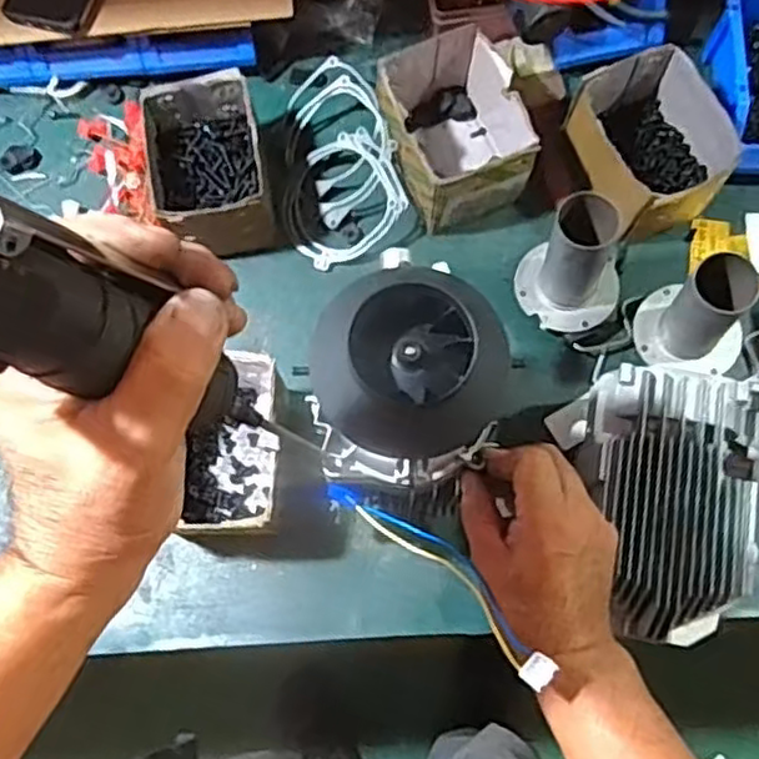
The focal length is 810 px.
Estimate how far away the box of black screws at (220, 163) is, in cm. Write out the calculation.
Endpoints: (187, 79), (227, 258)
True span ≈ 17.5 cm
Span in pixels = sqrt((227 - 187)^2 + (258 - 79)^2) = 183 px
Distance from the camera = focal length * true span / span in pixels = 810 * 17.5 / 183 = 77.5 cm
